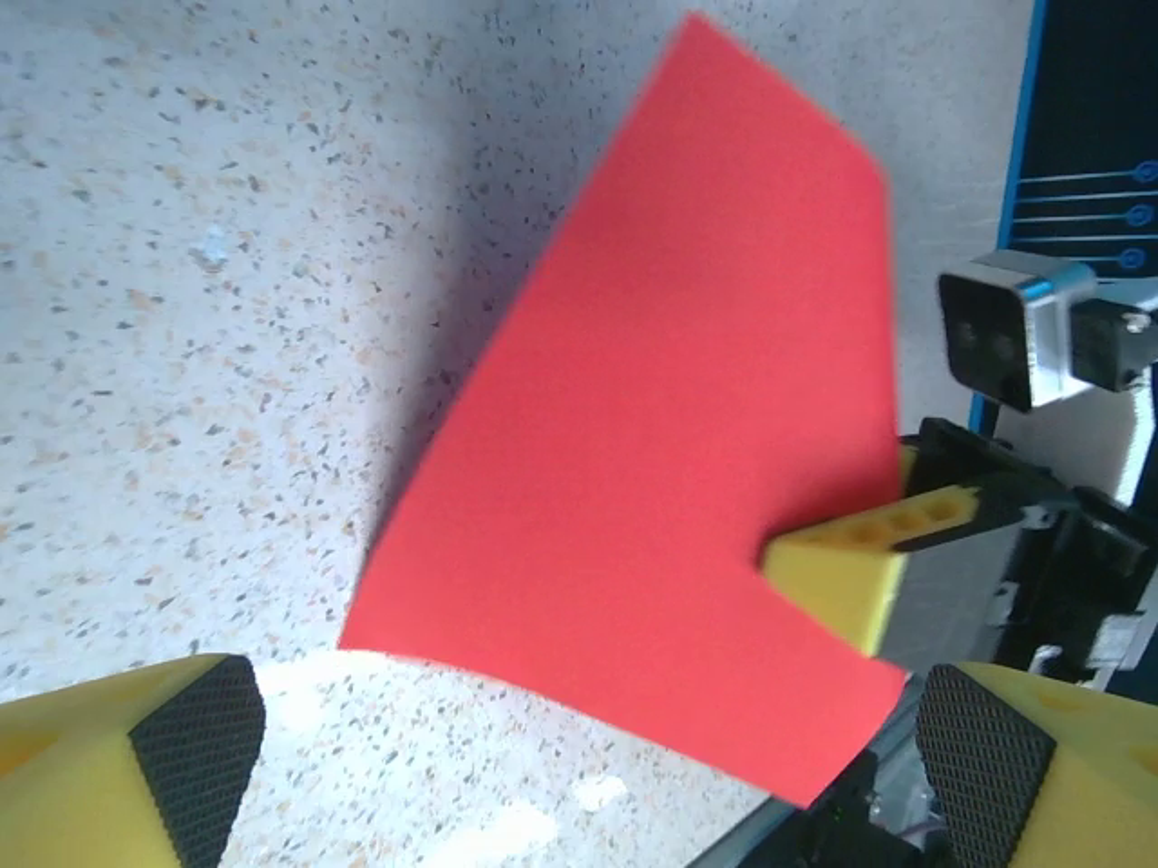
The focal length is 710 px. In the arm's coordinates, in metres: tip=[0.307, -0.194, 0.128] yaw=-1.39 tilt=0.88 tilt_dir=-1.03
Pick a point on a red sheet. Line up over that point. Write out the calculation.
Red sheet: pixel (652, 452)
Where the gripper would land: (227, 510)
Offset right in the picture ≈ 0.091 m
Offset up in the picture ≈ 0.008 m
Picture right, in the arm's axes = (cos(yaw), sin(yaw)) = (cos(-1.39), sin(-1.39)) = (0.180, -0.984)
Picture up, in the arm's axes = (-sin(yaw), cos(yaw)) = (0.984, 0.180)
Move = offset right × picture right + offset up × picture up = 0.091 × (0.180, -0.984) + 0.008 × (0.984, 0.180) = (0.024, -0.088) m
New position = tip + move = (0.307, -0.194) + (0.024, -0.088) = (0.331, -0.282) m
Distance to move = √(0.024² + (-0.088)²) = 0.091 m
Lined up before moving (within 0.02 m)? 0.091 ≥ 0.02, so no
